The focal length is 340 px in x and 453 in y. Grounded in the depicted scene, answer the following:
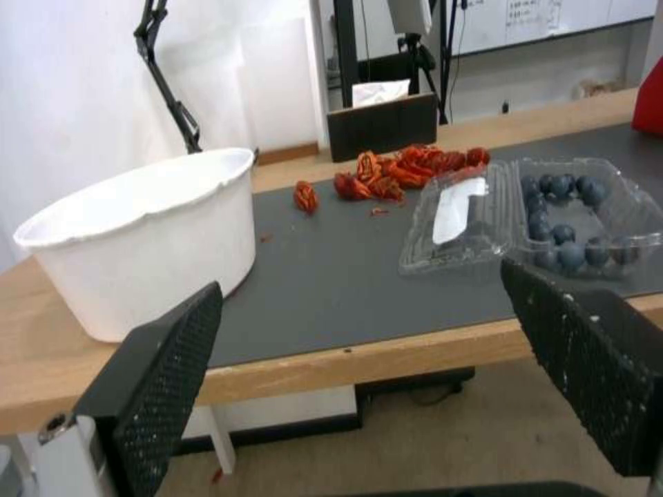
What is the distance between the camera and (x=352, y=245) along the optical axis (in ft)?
1.29

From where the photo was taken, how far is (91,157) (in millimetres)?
863

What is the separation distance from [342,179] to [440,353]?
0.30 meters

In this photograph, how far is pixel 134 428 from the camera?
6.9 cm

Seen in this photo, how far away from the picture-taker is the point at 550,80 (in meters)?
2.74

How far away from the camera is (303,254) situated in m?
0.39

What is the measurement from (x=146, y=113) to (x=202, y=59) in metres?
0.18

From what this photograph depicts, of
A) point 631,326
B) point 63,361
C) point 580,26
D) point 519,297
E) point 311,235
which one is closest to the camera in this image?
point 631,326

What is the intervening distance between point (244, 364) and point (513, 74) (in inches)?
123.95

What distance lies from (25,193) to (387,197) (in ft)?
3.24

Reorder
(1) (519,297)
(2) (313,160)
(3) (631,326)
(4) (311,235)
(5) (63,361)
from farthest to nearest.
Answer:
(2) (313,160)
(4) (311,235)
(5) (63,361)
(1) (519,297)
(3) (631,326)

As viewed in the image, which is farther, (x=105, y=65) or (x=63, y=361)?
(x=105, y=65)

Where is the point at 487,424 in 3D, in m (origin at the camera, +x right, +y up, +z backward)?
(0.522, -0.432, -1.109)

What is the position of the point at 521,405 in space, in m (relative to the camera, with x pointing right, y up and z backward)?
(0.656, -0.399, -1.144)

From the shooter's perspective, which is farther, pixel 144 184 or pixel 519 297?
pixel 144 184

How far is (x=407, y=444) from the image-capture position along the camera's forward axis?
1.10m

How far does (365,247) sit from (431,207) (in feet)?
0.31

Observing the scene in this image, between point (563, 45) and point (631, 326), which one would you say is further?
point (563, 45)

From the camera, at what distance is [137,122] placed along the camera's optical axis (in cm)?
83.9

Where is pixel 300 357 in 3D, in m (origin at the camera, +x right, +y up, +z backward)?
(-0.023, -0.062, -0.259)

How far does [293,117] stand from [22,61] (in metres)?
0.65

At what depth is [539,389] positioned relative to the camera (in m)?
1.18

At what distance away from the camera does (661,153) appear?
46.0 cm
